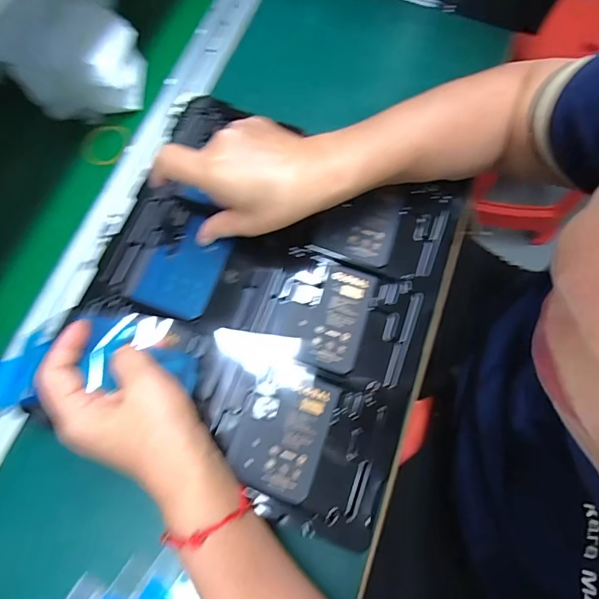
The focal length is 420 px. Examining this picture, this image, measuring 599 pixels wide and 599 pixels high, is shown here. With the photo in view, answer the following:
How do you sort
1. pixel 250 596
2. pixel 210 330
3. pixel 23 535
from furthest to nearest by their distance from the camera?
pixel 23 535 > pixel 210 330 > pixel 250 596

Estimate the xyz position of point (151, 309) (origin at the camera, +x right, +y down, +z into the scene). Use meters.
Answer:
(-0.123, 0.008, 0.349)

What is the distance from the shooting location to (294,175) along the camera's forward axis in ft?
0.98

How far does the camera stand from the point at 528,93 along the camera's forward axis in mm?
330

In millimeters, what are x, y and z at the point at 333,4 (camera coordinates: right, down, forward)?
(41, -350, 496)

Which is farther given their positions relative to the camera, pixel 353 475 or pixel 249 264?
pixel 249 264

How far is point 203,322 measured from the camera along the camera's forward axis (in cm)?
34.7

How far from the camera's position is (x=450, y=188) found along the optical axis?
386 millimetres

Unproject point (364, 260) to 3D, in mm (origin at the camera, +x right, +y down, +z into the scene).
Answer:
(57, -34, 368)

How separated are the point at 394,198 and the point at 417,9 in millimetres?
291

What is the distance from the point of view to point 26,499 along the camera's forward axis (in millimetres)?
389

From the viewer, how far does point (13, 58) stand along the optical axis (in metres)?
0.37

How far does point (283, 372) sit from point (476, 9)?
1.702 ft

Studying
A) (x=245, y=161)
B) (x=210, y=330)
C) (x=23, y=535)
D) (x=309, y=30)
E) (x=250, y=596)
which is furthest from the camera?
(x=309, y=30)

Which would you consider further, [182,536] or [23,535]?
[23,535]

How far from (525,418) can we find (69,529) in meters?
0.42

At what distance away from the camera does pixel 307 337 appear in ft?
1.14

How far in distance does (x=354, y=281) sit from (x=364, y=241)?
0.04m

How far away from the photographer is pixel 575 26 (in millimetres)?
941

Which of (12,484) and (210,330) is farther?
(12,484)

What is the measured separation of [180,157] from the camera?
0.29 metres

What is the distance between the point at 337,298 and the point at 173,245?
15.0 cm

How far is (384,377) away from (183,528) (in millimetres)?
180
